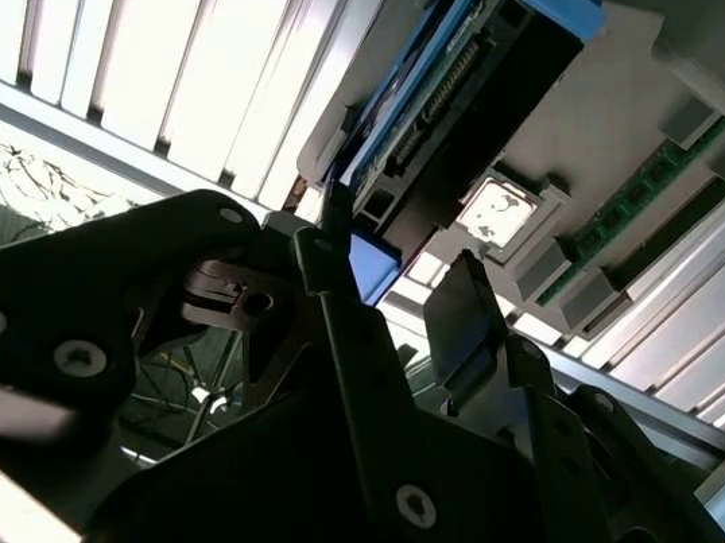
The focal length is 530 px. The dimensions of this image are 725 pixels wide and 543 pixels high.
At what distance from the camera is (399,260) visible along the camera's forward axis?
0.148 meters

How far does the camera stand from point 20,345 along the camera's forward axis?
2.47 inches

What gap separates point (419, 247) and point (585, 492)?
0.083m

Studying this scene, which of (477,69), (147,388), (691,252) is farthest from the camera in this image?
(147,388)

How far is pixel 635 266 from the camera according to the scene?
1.010 ft

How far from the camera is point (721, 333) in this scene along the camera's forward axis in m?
0.344

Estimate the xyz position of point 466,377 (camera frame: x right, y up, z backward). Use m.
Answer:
(0.025, -0.025, -0.127)

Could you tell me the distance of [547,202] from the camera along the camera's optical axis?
0.289 m

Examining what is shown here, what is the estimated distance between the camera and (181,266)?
0.093 meters

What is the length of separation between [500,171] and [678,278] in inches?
5.42

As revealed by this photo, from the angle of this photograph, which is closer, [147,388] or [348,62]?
[348,62]

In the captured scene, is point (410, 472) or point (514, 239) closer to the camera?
point (410, 472)

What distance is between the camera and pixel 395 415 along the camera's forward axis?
76 mm

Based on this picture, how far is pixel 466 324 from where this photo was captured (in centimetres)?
13.5

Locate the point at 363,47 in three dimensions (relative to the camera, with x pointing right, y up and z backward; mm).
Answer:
(0, 108, -258)

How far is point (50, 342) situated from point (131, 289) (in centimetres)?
1.7

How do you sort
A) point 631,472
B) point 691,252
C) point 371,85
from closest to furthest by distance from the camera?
point 631,472 < point 371,85 < point 691,252

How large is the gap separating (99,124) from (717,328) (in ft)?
1.309

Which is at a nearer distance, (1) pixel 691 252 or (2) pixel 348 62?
(2) pixel 348 62

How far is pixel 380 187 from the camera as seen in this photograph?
14.1cm

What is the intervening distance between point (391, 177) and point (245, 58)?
0.575 feet

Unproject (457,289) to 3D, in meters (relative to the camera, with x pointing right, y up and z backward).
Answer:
(0.026, -0.005, -0.149)

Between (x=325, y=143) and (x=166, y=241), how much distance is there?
0.206 meters
